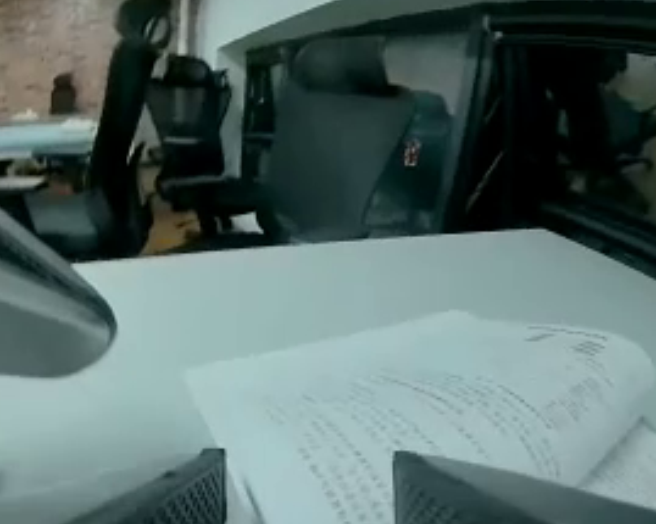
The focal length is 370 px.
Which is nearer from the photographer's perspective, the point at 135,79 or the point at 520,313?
the point at 520,313

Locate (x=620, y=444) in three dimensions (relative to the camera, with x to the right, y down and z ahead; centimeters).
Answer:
(17.6, 10.6, 17.6)

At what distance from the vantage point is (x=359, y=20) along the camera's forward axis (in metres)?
1.519

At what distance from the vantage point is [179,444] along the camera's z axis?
17.1 cm

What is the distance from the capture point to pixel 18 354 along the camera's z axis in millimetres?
82

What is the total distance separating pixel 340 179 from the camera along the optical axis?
1.100 m

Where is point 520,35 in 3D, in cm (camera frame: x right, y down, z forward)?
(59.2, -68.9, 97.1)

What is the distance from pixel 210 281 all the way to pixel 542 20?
1154 millimetres

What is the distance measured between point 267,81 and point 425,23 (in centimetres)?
157.9

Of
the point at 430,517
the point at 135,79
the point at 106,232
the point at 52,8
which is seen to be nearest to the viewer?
the point at 430,517

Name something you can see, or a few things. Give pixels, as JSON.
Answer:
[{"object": "book", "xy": [440, 408]}]

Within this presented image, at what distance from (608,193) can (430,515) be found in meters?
1.633

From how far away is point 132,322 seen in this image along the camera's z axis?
263mm

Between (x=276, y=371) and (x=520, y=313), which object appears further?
(x=520, y=313)

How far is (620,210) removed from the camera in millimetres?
1238

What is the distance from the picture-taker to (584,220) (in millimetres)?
1322

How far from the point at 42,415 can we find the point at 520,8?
4.474 feet

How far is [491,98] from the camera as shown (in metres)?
1.157
